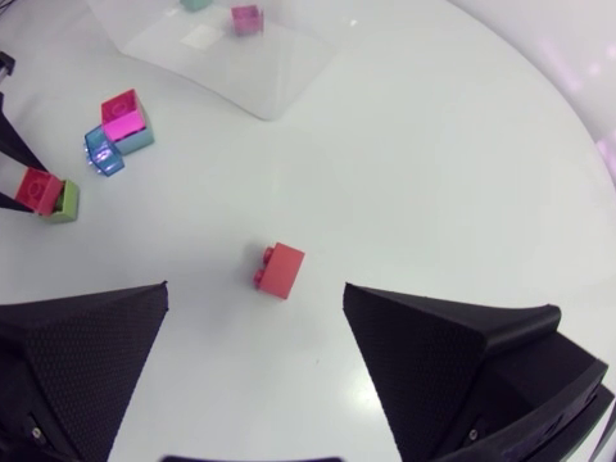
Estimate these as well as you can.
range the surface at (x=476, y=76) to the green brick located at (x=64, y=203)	19.2 inches
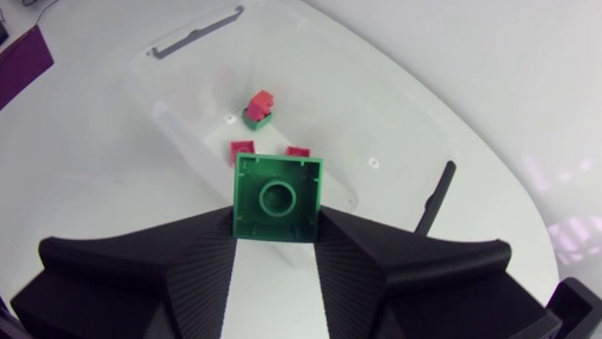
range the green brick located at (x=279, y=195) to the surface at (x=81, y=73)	19.9 inches
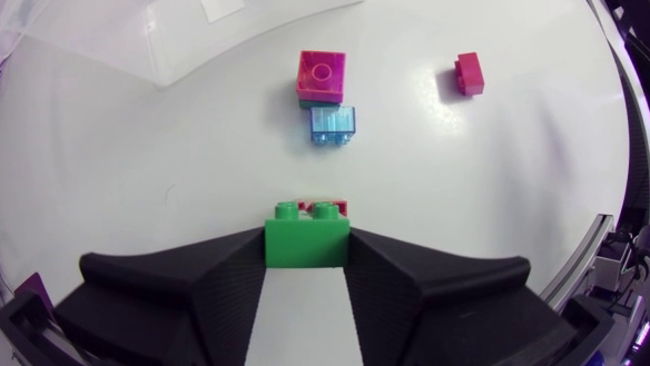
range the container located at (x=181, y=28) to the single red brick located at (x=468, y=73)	11.0 inches
